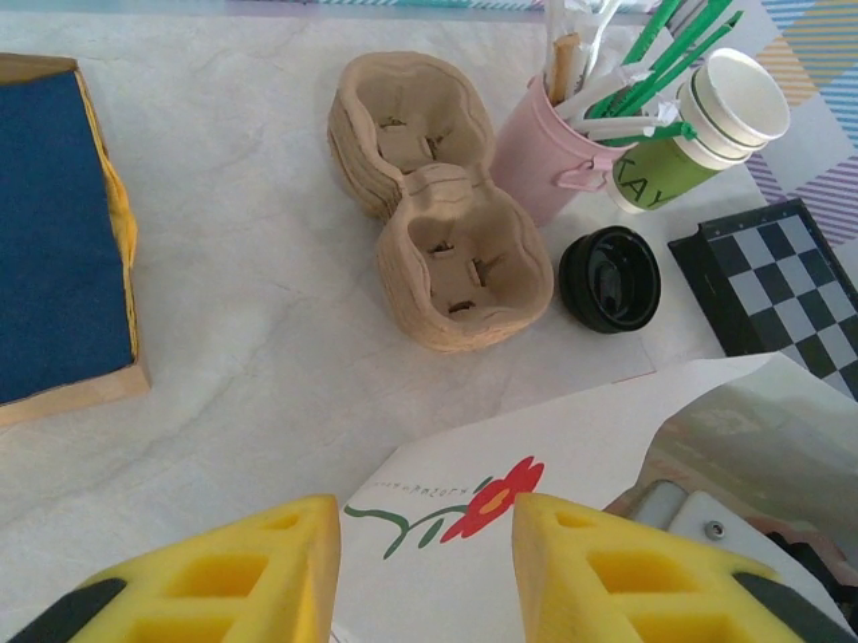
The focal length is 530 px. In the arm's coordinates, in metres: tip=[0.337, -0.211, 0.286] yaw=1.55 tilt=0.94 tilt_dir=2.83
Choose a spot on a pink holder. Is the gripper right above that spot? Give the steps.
Pink holder: pixel (543, 164)
Spot straight below the gripper: (265, 551)
Offset right in the image ≈ 0.170 m
Offset up in the image ≈ 0.278 m
Image right, in the arm's axes = (cos(yaw), sin(yaw)) = (cos(1.55), sin(1.55)) = (0.021, 1.000)
Image up, in the arm's axes = (-sin(yaw), cos(yaw)) = (-1.000, 0.021)
Move = offset right × image right + offset up × image up = 0.170 × (0.021, 1.000) + 0.278 × (-1.000, 0.021) = (-0.274, 0.176) m
Goal = tip + move = (0.337, -0.211) + (-0.274, 0.176) = (0.063, -0.035) m
Length of the move = √((-0.274)² + 0.176²) = 0.326 m
Lined up (within 0.02 m)? 0.326 ≥ 0.02, so no
